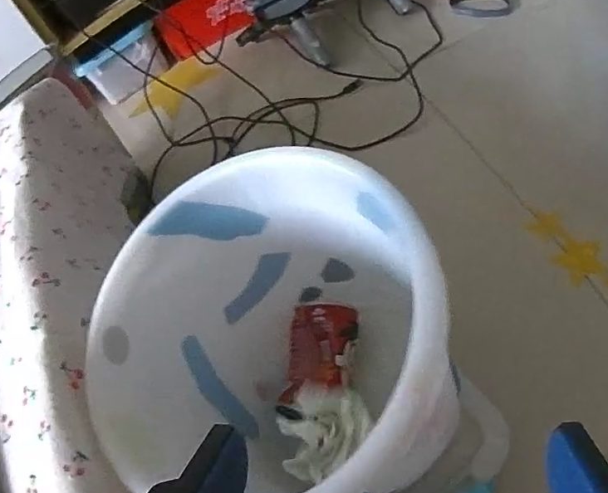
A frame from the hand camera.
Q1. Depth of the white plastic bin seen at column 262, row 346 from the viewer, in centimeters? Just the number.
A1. 37.6

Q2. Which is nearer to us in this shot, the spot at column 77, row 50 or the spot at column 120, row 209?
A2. spot at column 120, row 209

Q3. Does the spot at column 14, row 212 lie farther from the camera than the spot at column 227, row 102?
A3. no

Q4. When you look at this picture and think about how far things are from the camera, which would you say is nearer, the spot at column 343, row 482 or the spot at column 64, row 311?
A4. spot at column 343, row 482

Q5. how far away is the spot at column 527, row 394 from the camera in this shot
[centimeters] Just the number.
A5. 44.0

